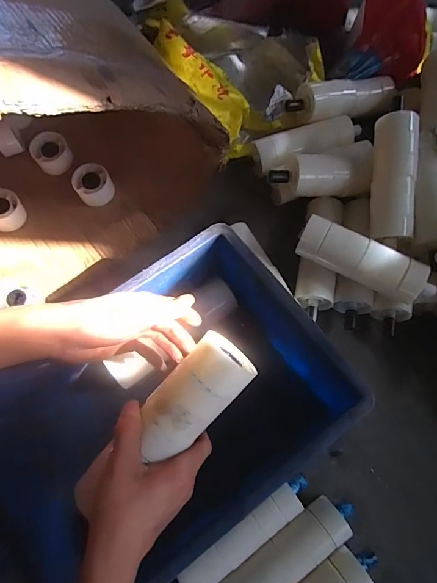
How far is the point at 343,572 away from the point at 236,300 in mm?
388

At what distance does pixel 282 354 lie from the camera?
1.745 ft

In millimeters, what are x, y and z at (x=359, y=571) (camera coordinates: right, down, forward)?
(179, 353, 421)

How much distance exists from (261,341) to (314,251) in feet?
0.492

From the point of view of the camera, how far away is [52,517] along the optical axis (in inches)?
15.64

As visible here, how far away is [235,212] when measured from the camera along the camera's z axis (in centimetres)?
66.3

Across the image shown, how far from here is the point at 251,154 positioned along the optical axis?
71.0 cm

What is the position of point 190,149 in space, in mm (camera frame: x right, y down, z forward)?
(-45, -239, 681)

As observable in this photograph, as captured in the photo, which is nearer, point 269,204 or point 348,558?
point 348,558

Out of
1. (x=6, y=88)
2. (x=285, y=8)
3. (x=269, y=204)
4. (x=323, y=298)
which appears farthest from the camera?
(x=285, y=8)

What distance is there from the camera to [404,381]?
0.556 meters

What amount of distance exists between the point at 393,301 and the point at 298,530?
33.9cm

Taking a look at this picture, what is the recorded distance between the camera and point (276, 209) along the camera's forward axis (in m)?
0.657

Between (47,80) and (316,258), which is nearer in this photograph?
(47,80)

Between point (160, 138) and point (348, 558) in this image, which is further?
point (160, 138)

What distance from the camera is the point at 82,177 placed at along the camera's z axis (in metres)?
0.649

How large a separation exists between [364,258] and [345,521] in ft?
1.141

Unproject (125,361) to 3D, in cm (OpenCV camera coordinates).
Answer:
(-12.6, 9.9, 50.7)

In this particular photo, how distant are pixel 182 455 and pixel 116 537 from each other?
0.083 meters

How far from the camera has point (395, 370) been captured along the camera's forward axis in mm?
561

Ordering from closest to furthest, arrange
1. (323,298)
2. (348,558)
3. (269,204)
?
(348,558) → (323,298) → (269,204)

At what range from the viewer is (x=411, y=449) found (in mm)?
521

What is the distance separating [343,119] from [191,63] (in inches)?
10.75
